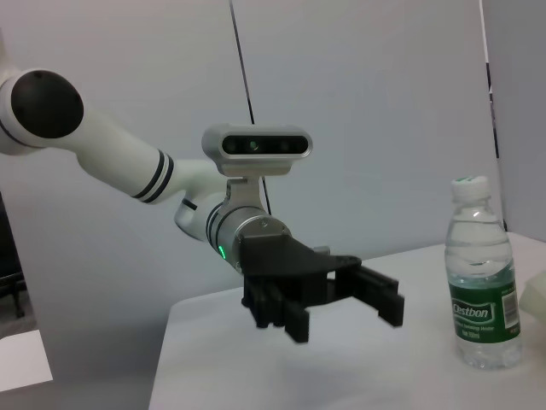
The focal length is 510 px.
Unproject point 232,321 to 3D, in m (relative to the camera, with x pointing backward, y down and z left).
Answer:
(-0.724, 0.161, 0.065)

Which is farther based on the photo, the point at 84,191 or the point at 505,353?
the point at 84,191

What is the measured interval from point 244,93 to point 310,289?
1.755 ft

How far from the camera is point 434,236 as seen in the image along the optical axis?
922 mm

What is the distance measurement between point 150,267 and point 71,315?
0.498 ft

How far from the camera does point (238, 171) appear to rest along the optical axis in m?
0.46

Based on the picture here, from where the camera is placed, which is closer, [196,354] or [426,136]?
[196,354]

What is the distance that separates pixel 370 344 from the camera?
582mm

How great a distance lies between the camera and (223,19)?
2.725ft

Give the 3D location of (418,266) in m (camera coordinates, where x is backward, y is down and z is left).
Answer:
(-0.817, 0.095, -0.220)

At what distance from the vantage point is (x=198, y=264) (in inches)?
34.81

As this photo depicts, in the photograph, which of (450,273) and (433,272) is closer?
(450,273)

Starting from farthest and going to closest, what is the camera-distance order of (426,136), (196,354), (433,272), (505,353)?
1. (426,136)
2. (433,272)
3. (196,354)
4. (505,353)

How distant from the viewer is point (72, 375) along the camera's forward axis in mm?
884

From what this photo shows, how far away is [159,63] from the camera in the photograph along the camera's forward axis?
83.2 centimetres

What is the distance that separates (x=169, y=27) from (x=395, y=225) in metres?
0.50

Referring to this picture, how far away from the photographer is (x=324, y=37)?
0.85 metres

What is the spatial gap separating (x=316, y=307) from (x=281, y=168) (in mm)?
308

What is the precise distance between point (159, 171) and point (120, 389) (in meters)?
0.52

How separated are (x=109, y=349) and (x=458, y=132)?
0.70 metres

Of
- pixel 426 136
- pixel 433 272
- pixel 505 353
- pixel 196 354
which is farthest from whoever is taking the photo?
pixel 426 136

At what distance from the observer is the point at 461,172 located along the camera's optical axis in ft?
2.97

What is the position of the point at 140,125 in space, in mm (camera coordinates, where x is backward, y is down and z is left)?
(-843, -131, 225)
